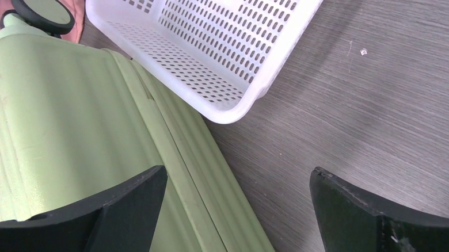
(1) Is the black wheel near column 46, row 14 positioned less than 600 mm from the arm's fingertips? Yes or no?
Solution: yes
